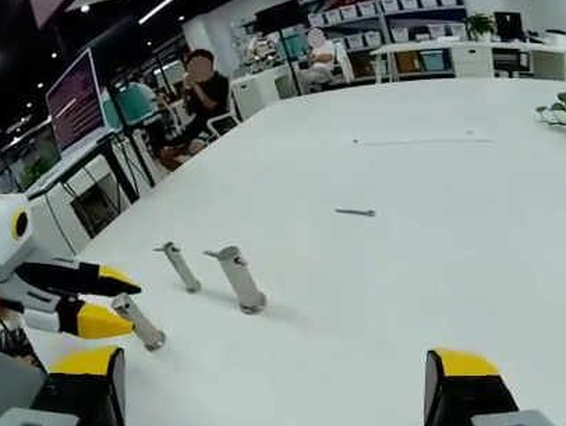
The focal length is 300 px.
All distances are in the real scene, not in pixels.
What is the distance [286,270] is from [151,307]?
16.2cm

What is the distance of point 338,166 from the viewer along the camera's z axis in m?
0.469

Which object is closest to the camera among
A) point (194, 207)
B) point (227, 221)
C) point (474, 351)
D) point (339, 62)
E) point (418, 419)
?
point (418, 419)

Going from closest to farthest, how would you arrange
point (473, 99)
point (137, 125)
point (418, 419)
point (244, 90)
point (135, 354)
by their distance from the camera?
point (418, 419) < point (135, 354) < point (473, 99) < point (137, 125) < point (244, 90)

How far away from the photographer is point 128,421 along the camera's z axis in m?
0.179

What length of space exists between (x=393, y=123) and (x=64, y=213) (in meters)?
1.971

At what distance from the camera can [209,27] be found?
5358 millimetres

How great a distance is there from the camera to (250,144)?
0.733 m

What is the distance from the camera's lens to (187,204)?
52.5 centimetres

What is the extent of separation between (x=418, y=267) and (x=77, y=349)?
1.278 ft

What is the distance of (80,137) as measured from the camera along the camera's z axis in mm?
690

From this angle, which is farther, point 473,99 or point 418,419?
point 473,99

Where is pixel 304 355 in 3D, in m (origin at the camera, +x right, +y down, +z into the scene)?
(0.018, 0.108, 0.208)

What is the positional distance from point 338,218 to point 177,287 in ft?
0.677

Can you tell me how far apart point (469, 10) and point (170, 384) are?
5.570 meters

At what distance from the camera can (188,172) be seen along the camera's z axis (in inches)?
27.52

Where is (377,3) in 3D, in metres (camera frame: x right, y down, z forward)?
(1.660, -3.535, 3.910)

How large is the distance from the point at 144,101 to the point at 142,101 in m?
0.010

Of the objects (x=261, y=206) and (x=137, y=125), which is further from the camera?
(x=137, y=125)

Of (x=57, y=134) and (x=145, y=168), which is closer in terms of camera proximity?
(x=57, y=134)

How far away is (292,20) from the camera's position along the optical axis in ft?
10.467

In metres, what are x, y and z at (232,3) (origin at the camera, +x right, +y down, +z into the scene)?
(-0.964, -4.379, 4.981)

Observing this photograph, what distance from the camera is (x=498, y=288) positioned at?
0.193 metres
